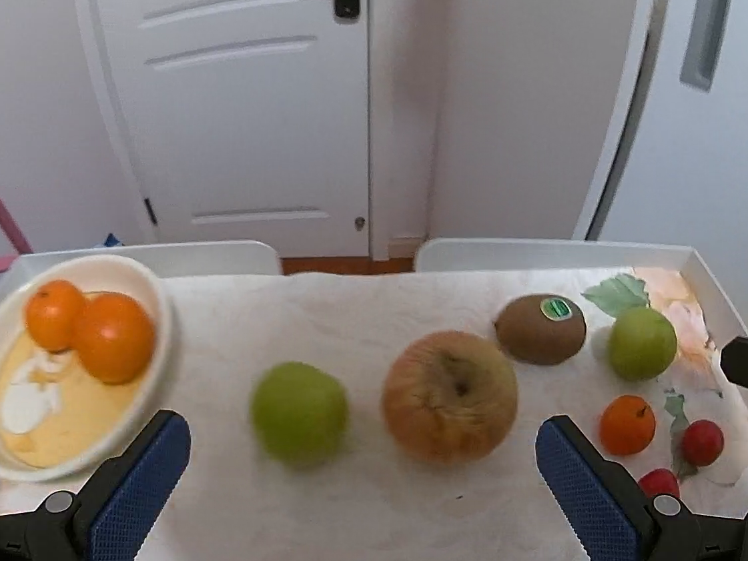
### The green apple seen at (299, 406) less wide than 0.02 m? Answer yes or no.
no

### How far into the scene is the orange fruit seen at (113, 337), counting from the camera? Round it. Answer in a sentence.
From the lens, the orange fruit seen at (113, 337) is about 0.22 m away.

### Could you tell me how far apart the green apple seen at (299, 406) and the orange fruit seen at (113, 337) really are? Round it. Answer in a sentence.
The straight-line distance between the green apple seen at (299, 406) and the orange fruit seen at (113, 337) is 0.13 m.

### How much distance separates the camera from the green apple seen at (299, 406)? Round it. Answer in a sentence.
From the lens, the green apple seen at (299, 406) is about 0.19 m away.

